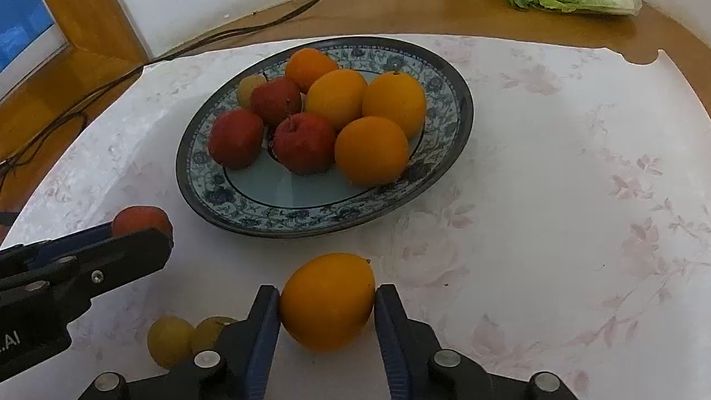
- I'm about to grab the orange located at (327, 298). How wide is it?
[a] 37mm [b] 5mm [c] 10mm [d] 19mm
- [a] 37mm
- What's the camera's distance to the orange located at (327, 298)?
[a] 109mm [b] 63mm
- [a] 109mm
